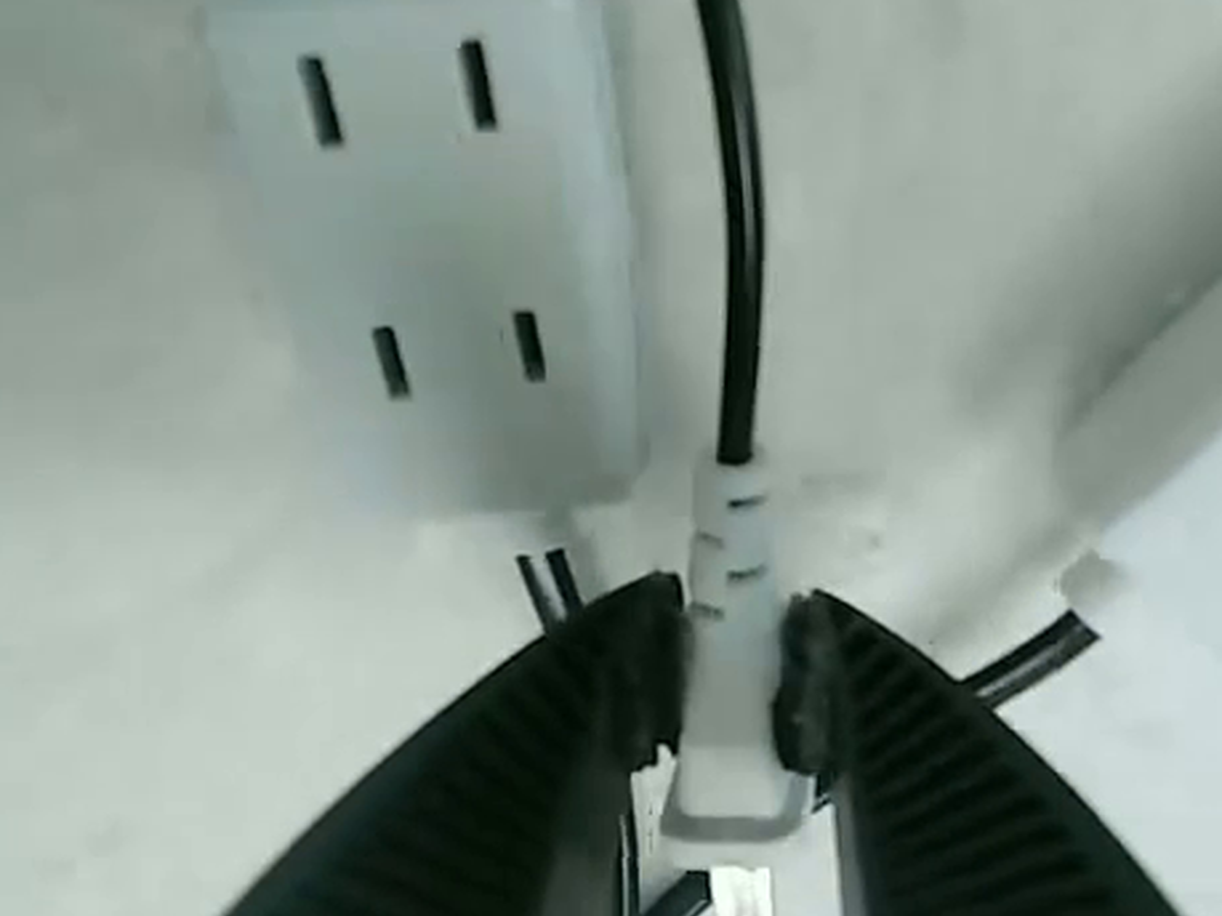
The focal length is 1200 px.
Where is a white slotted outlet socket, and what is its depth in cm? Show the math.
Location: (419, 94)
Edges: (264, 259), (625, 206)
Size in pixels = sqrt((625 - 264)^2 + (259 - 206)^2) = 365 px
Actual size ≈ 3.2 cm
Distance = focal length * actual size / size in pixels = 1200 * 3.2 / 365 = 10.5 cm
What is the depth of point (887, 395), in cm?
13.2
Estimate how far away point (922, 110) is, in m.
0.120
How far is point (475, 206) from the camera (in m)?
0.104
